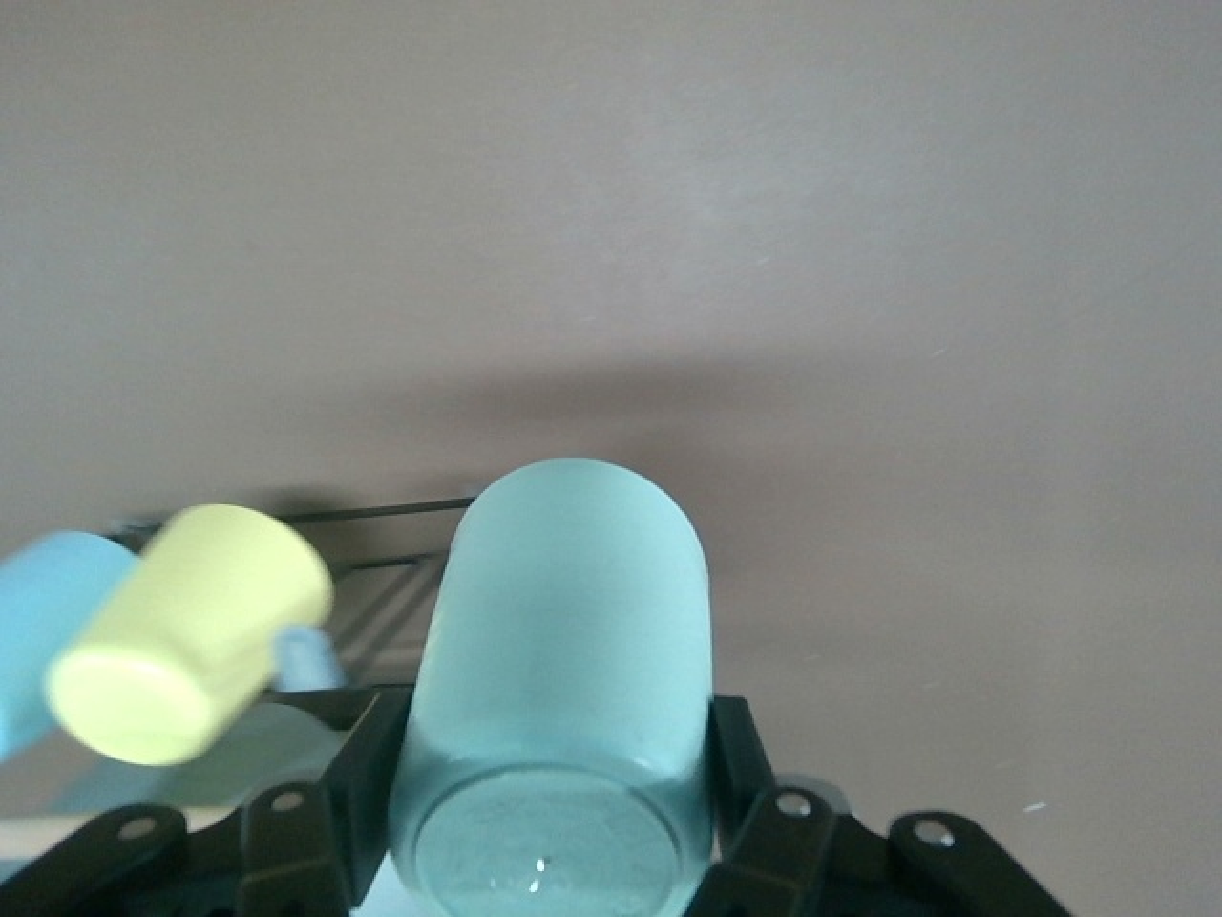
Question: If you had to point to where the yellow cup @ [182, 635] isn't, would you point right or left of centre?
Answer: right

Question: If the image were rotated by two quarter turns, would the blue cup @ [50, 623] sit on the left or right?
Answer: right

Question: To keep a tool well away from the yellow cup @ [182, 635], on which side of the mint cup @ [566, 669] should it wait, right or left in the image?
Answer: right

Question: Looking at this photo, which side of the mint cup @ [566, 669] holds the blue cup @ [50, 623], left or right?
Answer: left

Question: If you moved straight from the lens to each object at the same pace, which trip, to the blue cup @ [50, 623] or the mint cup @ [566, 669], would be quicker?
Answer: the mint cup

